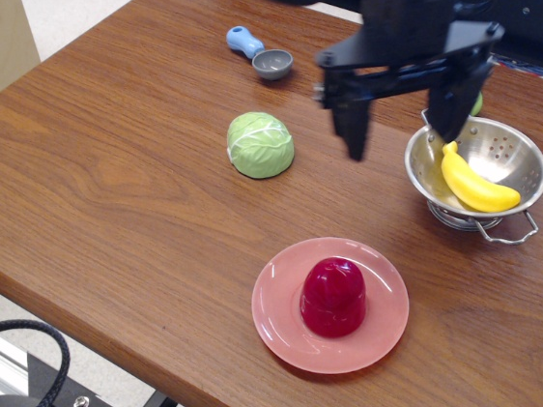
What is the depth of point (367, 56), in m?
0.284
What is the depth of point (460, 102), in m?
0.314
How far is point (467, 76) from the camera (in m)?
0.304
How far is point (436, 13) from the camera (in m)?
0.268
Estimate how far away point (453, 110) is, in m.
0.320
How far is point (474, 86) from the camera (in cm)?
30.8
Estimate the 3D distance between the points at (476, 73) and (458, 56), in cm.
1.5
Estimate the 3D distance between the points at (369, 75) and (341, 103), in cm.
2.4
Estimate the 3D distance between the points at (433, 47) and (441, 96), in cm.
5.2
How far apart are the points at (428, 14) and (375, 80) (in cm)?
4.6
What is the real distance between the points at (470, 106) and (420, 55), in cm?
5.3
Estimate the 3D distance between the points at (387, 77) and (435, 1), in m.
0.051
